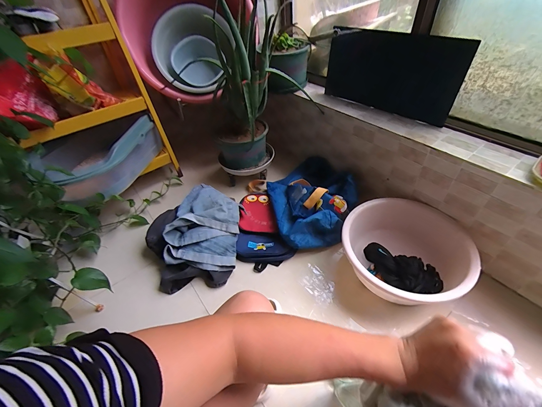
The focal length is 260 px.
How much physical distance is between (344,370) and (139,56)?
1422 millimetres

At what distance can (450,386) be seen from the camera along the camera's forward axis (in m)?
0.250

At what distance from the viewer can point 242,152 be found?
1.177 m

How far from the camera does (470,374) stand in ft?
0.791

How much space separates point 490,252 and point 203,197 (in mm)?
1011

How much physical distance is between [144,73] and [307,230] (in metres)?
0.997

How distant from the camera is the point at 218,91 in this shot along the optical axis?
1100 mm

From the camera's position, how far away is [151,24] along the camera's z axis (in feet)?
3.872

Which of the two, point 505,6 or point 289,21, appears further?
point 289,21

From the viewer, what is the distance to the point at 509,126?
2.533 ft

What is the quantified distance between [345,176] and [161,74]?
103.3cm

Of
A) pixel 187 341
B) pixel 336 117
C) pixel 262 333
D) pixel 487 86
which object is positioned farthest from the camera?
pixel 336 117

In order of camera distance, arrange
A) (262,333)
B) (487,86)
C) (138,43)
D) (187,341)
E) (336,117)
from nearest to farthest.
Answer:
(187,341)
(262,333)
(487,86)
(336,117)
(138,43)

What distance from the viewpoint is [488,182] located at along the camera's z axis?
2.355 feet

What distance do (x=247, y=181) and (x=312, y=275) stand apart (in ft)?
1.880

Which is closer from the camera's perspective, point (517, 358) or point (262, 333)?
point (262, 333)

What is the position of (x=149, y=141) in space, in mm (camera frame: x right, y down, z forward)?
(-551, -280, 1158)

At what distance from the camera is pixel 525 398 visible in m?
0.224

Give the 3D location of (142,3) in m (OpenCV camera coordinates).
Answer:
(-0.548, -0.853, 1.092)

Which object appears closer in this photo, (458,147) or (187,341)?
(187,341)

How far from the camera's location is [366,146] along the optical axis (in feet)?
3.327

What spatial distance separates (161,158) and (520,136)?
1371 mm

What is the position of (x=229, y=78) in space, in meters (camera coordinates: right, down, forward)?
(-0.175, -0.527, 1.081)
